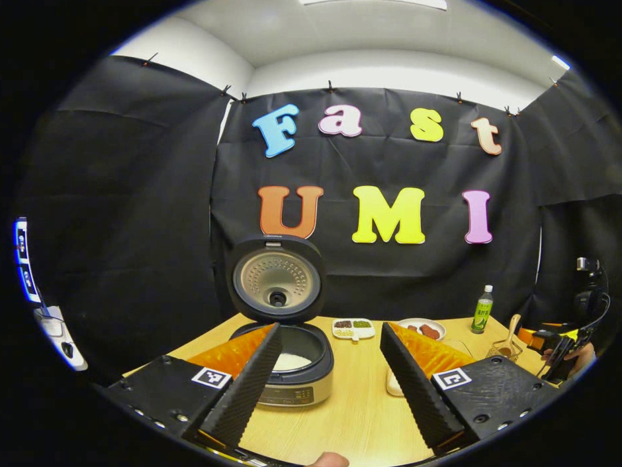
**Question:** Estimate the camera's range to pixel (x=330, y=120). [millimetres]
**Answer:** It's 942 millimetres away.

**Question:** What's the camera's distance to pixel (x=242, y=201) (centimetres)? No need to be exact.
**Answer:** Around 101 centimetres.

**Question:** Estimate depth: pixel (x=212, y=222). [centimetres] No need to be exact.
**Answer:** Its depth is about 102 centimetres.

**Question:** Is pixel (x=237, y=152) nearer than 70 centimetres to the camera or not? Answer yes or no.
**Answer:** No

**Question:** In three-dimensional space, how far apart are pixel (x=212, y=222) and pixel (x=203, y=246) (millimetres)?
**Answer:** Straight line: 148 millimetres.

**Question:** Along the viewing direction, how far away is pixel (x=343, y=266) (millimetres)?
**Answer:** 921 millimetres from the camera.

